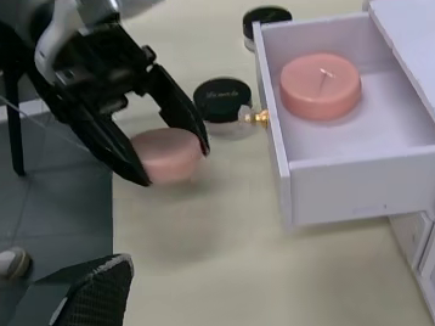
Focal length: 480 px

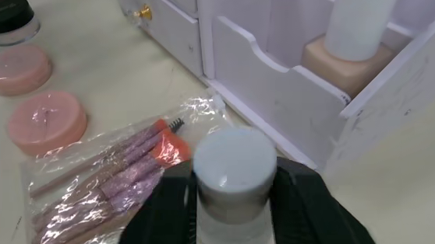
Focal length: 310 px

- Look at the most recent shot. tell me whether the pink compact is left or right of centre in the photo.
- left
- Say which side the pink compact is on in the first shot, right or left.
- right
